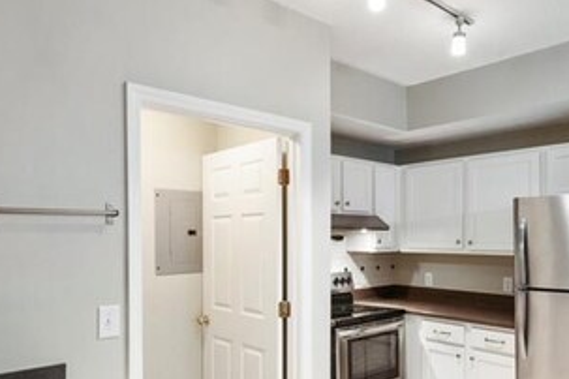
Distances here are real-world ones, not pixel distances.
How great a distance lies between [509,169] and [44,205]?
9.60ft

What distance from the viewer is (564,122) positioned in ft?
11.5

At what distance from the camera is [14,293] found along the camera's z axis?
177cm

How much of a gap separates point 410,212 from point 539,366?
1.71 m

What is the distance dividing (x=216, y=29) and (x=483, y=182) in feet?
7.36

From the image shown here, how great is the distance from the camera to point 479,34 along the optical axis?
288 centimetres

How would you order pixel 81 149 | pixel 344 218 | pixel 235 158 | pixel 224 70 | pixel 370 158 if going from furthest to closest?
1. pixel 370 158
2. pixel 344 218
3. pixel 235 158
4. pixel 224 70
5. pixel 81 149

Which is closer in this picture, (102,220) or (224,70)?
(102,220)

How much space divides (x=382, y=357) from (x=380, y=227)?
984mm

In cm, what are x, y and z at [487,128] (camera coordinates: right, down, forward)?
(152, -44, 368)

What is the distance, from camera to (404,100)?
384 centimetres

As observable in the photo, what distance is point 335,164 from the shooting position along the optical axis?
3.73m

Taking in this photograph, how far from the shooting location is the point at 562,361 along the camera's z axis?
102 inches

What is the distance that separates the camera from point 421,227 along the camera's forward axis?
13.1ft

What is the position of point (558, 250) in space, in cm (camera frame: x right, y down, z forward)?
(155, 35, 267)

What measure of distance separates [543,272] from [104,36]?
2.49 m

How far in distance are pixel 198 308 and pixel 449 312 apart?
1805mm

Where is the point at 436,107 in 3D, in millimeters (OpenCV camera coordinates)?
(1113, -572, 3624)

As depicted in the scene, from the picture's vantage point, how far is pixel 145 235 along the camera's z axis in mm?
3209

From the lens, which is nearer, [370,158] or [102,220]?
[102,220]

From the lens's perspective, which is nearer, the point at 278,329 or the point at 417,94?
the point at 278,329

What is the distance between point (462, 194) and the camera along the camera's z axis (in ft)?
12.3

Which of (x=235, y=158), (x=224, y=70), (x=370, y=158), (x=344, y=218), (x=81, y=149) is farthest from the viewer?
(x=370, y=158)
